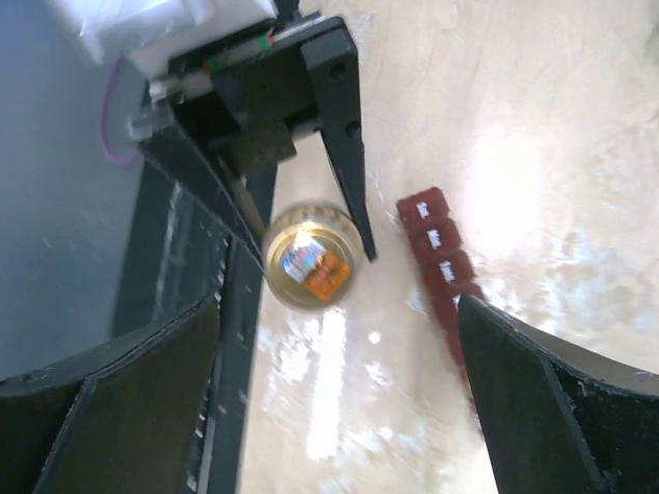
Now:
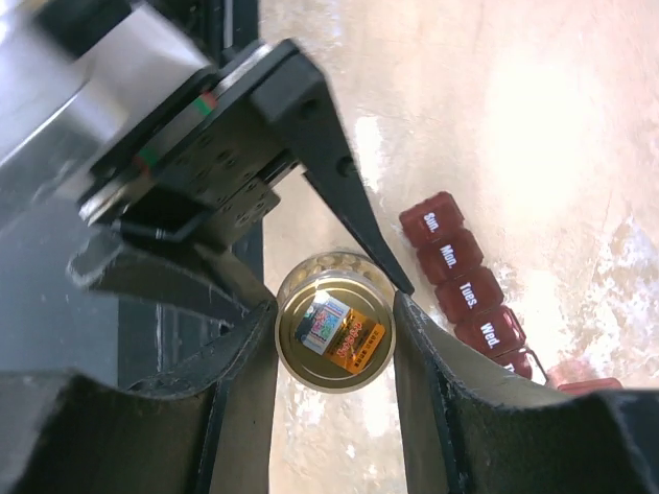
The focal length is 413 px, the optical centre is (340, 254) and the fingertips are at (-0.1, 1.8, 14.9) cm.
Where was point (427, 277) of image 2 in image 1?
[415, 256]
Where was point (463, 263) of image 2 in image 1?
[445, 246]
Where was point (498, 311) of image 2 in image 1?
[469, 287]
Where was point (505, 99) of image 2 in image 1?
[491, 125]
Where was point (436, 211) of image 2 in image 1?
[427, 202]
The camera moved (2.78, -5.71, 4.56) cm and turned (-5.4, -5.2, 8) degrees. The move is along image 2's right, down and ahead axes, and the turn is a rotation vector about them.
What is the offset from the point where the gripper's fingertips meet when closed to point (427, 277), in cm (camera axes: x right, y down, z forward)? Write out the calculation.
In image 1: (415, 256)
Lens distortion: small
Corrected for the turn = (415, 256) rotated by (5.4, 5.2, -8) degrees = (452, 203)
Shift in y = 203 − 277 = -74 px
Pixels from centre = 203 − 254 = -51 px
Depth = (focal length × move down − pixels from centre × move ahead) / shift = (413 × (-5.71) − (-51) × 4.56) / (-74) = (-2358.23 − (-232.56)) / (-74) = -2125.67 / (-74) = 28.7 cm
Right of the camera = (x − centre x) × depth / focal length = (427 − 340) × 28.7 / 413 = 6.0 cm
Down from the camera = (y − centre y) × depth / focal length = (277 − 254) × 28.7 / 413 = 1.6 cm
Offset = (right, down, depth) − fingertips = (6.0, 1.6, 28.7) − (-0.1, 1.8, 14.9) = (6.1, -0.2, 13.8) cm
Would closing now pinch that exact spot? no
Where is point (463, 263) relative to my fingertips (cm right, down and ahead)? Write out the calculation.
In image 1: (445, 246)
Lens distortion: small
Corrected for the turn = (445, 246) rotated by (5.4, 5.2, -8) degrees = (482, 188)
Shift in y = 188 − 263 = -75 px
Pixels from centre = 188 − 254 = -66 px
Depth = (focal length × move down − pixels from centre × move ahead) / shift = (413 × (-5.71) − (-66) × 4.56) / (-75) = (-2358.23 − (-300.96)) / (-75) = -2057.27 / (-75) = 27.4 cm
Right of the camera = (x − centre x) × depth / focal length = (463 − 340) × 27.4 / 413 = 8.2 cm
Down from the camera = (y − centre y) × depth / focal length = (263 − 254) × 27.4 / 413 = 0.6 cm
Offset = (right, down, depth) − fingertips = (8.2, 0.6, 27.4) − (-0.1, 1.8, 14.9) = (8.3, -1.2, 12.5) cm
Would closing now pinch that exact spot? no
